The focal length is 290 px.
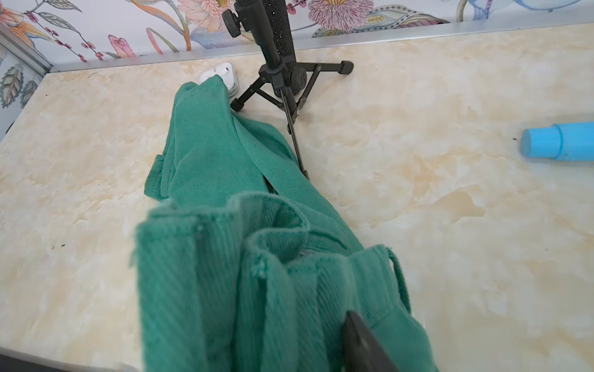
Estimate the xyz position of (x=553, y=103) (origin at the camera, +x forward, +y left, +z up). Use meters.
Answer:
(0.302, -0.254, 0.078)

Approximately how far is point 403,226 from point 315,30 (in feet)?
1.027

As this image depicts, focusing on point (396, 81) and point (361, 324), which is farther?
point (396, 81)

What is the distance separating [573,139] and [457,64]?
0.455 ft

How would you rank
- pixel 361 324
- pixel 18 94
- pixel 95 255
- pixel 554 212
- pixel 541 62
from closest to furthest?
1. pixel 361 324
2. pixel 554 212
3. pixel 541 62
4. pixel 95 255
5. pixel 18 94

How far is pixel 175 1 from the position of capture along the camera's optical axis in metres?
0.431

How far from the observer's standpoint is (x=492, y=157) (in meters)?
0.295

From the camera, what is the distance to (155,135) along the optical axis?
428 mm

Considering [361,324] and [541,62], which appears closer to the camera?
[361,324]

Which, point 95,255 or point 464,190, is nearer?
point 464,190

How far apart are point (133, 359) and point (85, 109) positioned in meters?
0.434

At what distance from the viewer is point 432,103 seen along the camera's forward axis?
0.334 metres

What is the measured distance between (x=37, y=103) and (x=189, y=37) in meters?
0.381

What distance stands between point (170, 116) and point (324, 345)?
0.437 m

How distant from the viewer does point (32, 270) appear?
38.3 centimetres

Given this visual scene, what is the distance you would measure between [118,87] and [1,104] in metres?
0.351

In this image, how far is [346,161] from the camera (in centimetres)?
33.3

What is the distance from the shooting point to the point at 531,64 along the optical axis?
32.4 centimetres

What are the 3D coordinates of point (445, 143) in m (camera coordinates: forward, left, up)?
(0.312, -0.154, 0.043)

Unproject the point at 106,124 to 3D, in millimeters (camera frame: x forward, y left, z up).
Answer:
(472, 336, 101)

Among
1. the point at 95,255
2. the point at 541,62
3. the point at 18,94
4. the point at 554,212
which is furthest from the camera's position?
the point at 18,94

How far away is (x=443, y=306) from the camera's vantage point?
0.258 metres

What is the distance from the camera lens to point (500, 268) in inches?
10.18
